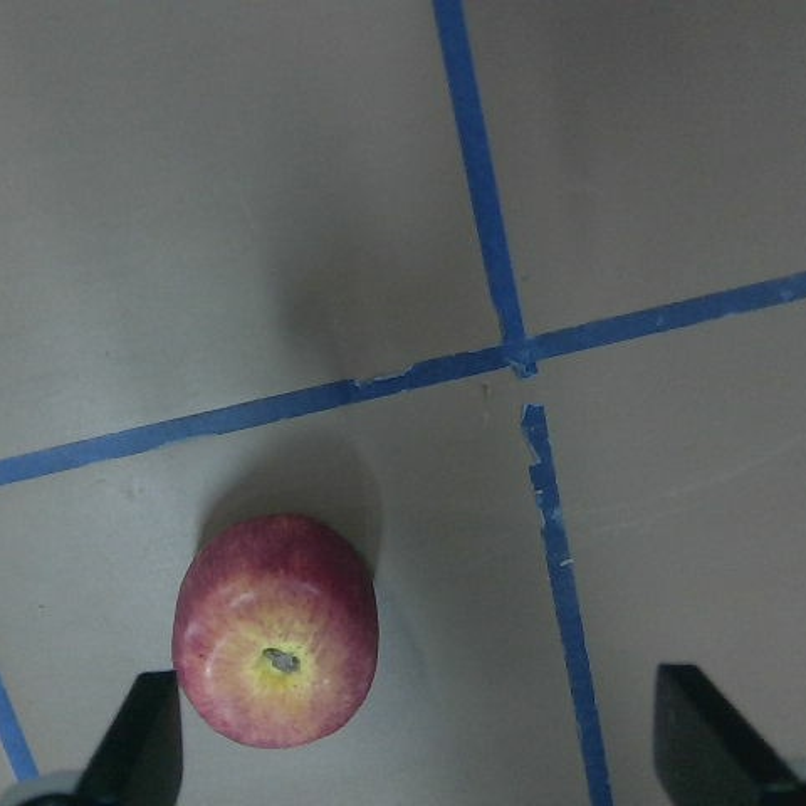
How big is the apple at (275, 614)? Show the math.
Real span ~ 8.1 cm
Opposite edges: (275, 516), (275, 748)
Apparent span = 748 - 516 = 232 px
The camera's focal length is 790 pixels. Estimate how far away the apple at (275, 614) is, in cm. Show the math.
Distance from the camera = focal length * real span / apparent span = 790 * 8.1 / 232 = 27.6 cm
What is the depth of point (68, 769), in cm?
34.7
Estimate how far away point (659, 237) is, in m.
0.284
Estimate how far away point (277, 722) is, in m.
0.268
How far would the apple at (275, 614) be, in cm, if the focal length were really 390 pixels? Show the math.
Distance from the camera = focal length * real span / apparent span = 390 * 8.1 / 232 = 13.6 cm
